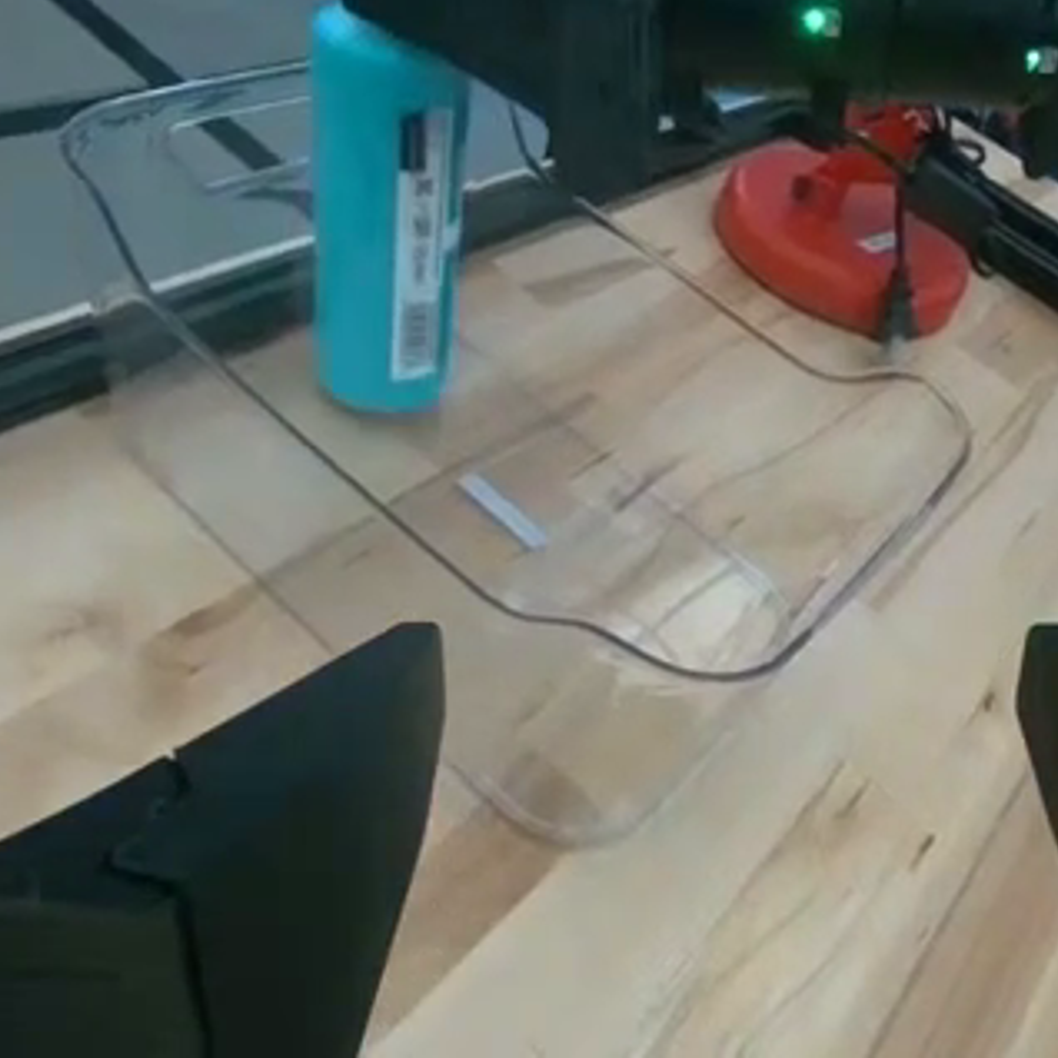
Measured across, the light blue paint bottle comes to 47 mm.
